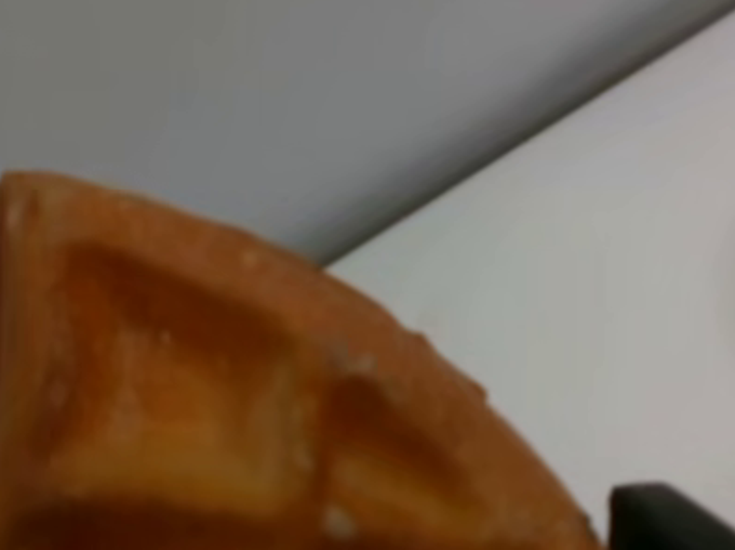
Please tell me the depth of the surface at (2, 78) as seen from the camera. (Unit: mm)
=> 244 millimeters
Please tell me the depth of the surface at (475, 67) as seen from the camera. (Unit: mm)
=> 375 millimeters
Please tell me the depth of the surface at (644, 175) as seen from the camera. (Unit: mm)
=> 370 millimeters
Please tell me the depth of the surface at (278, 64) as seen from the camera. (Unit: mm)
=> 307 millimeters
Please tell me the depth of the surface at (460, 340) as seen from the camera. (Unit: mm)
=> 356 millimeters
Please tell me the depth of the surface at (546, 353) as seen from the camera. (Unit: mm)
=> 352 millimeters
